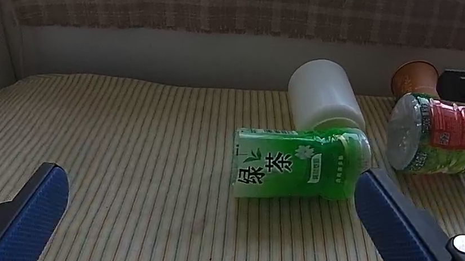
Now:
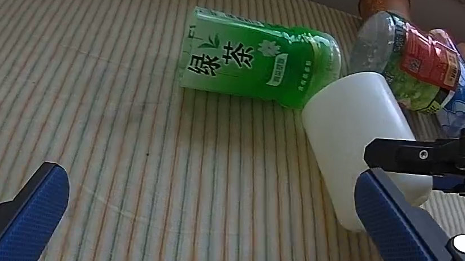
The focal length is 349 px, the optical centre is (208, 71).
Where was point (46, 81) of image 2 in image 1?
[117, 205]
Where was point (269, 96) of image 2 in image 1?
[313, 193]
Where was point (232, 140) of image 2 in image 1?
[284, 238]
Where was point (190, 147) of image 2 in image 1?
[247, 248]
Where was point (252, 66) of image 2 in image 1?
[292, 170]
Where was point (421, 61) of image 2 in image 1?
[450, 132]
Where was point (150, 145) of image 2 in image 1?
[212, 251]
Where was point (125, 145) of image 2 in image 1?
[191, 253]
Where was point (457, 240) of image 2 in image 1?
on the gripper
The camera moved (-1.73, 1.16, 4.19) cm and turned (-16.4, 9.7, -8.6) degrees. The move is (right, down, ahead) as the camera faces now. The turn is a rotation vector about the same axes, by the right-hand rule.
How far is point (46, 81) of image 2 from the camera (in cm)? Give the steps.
In image 1: (117, 205)
Lens distortion: too large to triangulate
Estimated depth ≈ 23.9 cm
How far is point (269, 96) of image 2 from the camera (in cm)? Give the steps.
In image 1: (313, 193)
Lens distortion: too large to triangulate
Estimated depth ≈ 25.7 cm
